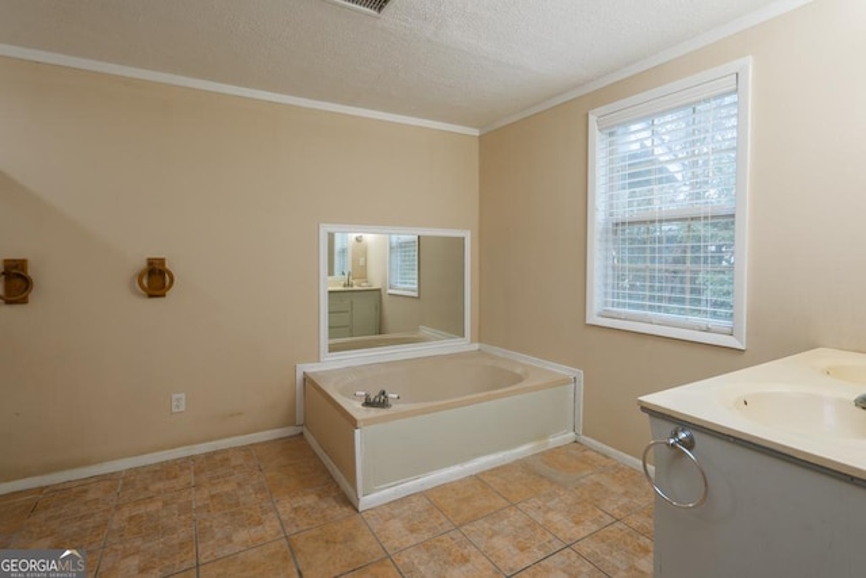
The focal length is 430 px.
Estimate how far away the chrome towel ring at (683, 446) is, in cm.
105.5
